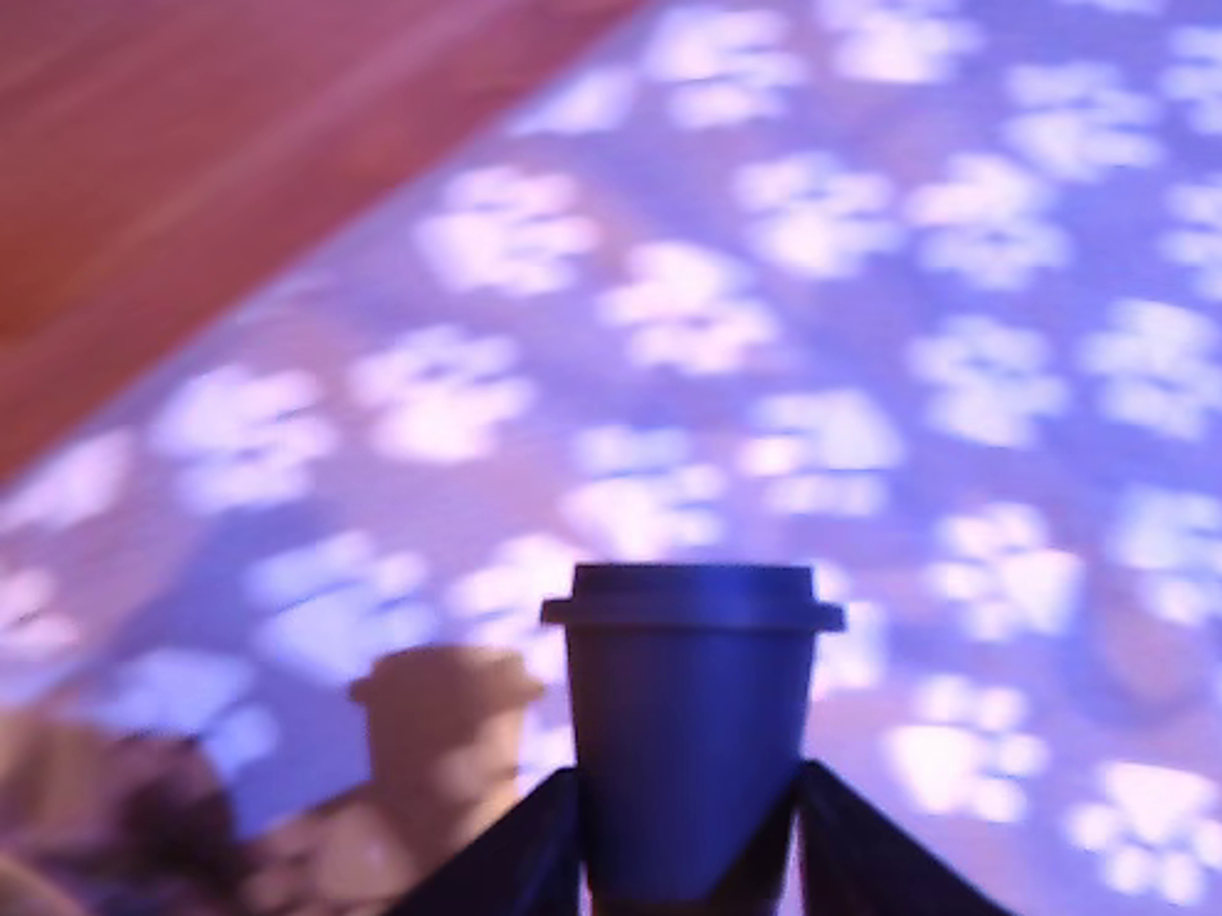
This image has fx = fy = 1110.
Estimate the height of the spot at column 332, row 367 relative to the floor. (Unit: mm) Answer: roughly 0 millimeters
